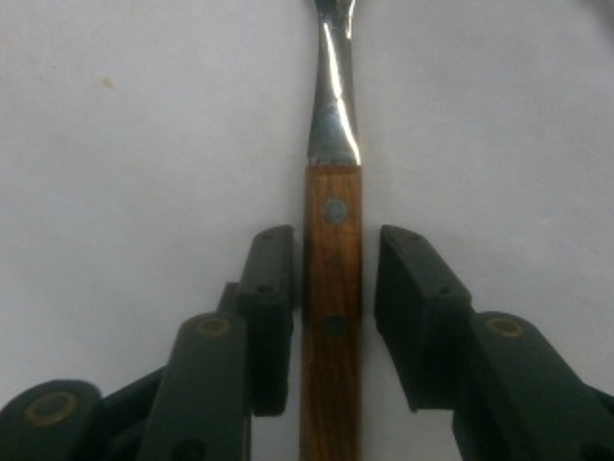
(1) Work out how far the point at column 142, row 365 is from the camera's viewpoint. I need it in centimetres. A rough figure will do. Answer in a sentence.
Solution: Looking through the camera, the point at column 142, row 365 is about 11 centimetres away.
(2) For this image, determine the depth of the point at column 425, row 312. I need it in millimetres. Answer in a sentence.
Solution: The distance from the camera to the point at column 425, row 312 is 69 millimetres.
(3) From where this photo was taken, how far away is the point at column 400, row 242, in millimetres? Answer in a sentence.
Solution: The point at column 400, row 242 is at a depth of 85 millimetres.
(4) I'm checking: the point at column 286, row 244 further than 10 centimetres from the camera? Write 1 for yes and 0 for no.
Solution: 0
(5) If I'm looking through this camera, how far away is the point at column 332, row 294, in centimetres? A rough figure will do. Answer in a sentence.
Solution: The point at column 332, row 294 has a depth from the camera of 8 centimetres.
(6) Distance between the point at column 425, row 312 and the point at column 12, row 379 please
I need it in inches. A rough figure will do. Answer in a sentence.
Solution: As the crow flies, the point at column 425, row 312 to the point at column 12, row 379 is 5 inches.
